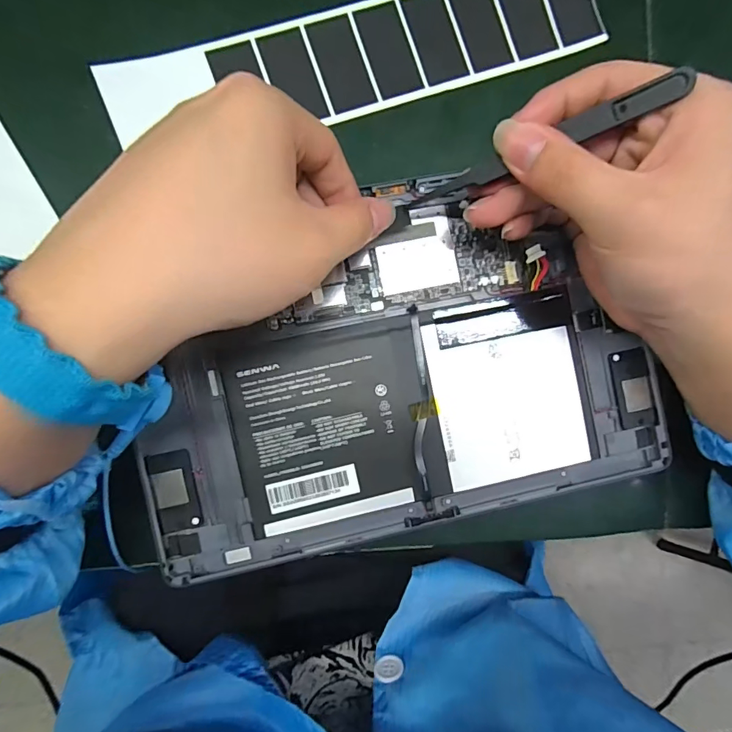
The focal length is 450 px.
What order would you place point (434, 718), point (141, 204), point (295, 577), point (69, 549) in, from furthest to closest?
point (295, 577) → point (434, 718) → point (69, 549) → point (141, 204)

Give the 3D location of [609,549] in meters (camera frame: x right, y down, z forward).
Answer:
(0.557, 0.422, 0.969)

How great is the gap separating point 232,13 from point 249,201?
0.569ft

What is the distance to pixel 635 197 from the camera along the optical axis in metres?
0.151

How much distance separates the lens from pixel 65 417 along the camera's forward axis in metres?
0.134

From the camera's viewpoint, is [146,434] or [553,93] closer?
[553,93]

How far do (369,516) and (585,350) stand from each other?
0.454 feet

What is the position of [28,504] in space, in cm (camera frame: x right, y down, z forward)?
(-10.5, 4.4, 14.8)

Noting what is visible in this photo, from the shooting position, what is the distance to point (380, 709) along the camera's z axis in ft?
0.878

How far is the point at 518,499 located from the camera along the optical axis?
21.7 cm

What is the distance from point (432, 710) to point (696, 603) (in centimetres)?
95.3

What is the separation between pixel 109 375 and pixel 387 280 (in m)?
0.128

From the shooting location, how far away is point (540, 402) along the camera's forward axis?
0.727ft

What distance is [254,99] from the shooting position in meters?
0.152

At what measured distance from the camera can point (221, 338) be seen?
0.719ft

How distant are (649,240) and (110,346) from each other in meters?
0.179

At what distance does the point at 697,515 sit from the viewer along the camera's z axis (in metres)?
0.243

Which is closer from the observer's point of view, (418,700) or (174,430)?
(174,430)

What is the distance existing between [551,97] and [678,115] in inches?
1.80

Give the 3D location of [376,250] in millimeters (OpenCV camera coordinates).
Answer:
(6, -56, 221)

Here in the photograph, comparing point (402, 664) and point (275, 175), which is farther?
point (402, 664)

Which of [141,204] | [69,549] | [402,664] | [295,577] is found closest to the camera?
[141,204]

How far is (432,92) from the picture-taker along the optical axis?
25.2cm
